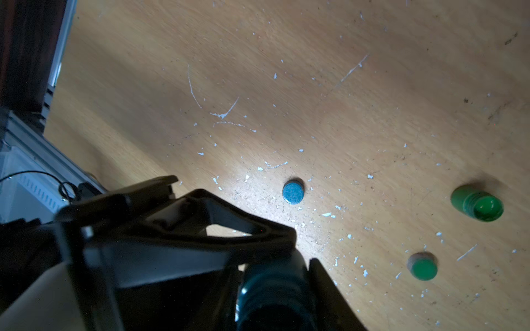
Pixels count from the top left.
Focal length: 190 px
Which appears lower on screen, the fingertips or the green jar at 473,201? The fingertips
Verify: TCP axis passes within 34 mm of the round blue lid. No
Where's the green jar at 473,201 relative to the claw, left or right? Right
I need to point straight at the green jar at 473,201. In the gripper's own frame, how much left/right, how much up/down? Right: 238 mm, then down: 46 mm
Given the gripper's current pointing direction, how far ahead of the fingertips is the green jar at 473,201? 114 mm
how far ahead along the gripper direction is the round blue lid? 170 mm
